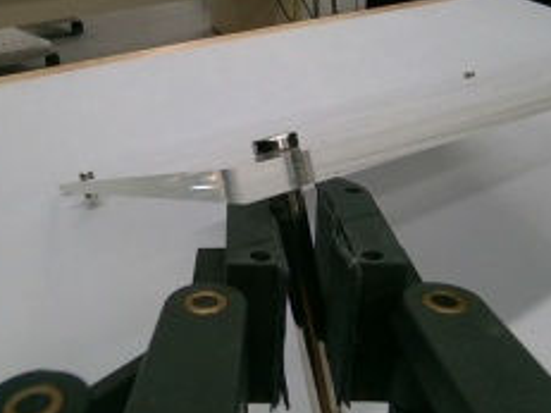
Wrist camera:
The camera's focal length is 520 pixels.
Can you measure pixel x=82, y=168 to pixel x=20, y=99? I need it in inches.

About 4.5 in apart.

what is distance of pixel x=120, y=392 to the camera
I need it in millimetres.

64 mm or so.

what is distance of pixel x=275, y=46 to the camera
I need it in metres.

It's 0.470 m away.

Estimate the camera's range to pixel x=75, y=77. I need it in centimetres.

Approximately 40.3 cm.

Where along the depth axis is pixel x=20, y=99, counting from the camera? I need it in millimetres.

Close to 373 mm.

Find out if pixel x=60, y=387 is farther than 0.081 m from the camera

no

